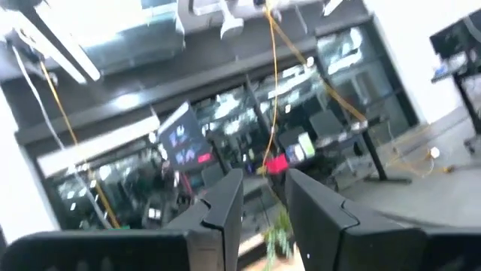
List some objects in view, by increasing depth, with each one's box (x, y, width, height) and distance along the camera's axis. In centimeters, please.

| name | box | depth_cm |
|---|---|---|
| green potted plant | [264, 208, 30, 63] | 68.1 |
| red object | [198, 153, 13, 10] | 118.5 |
| black monitor | [158, 102, 56, 69] | 129.2 |
| red object | [266, 154, 23, 20] | 239.0 |
| black standing desk | [269, 116, 143, 90] | 252.6 |
| black standing desk | [431, 62, 50, 92] | 264.8 |
| white cable | [12, 47, 100, 182] | 315.6 |
| orange cable | [40, 62, 80, 166] | 323.8 |
| orange cable | [268, 17, 160, 144] | 427.2 |

